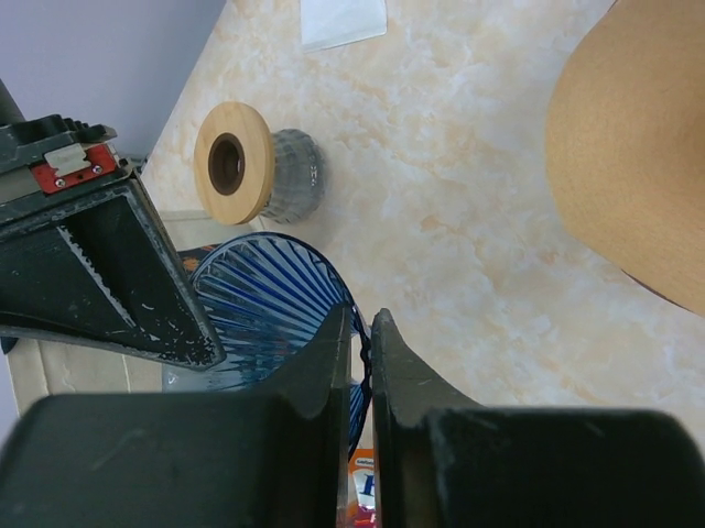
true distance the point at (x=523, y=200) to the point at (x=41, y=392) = 49.0 centimeters
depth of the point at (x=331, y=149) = 48.1 centimeters
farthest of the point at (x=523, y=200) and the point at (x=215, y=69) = the point at (x=215, y=69)
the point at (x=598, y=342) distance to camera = 33.0 centimeters
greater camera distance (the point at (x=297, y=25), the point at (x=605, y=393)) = the point at (x=297, y=25)
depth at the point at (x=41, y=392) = 42.1 centimeters
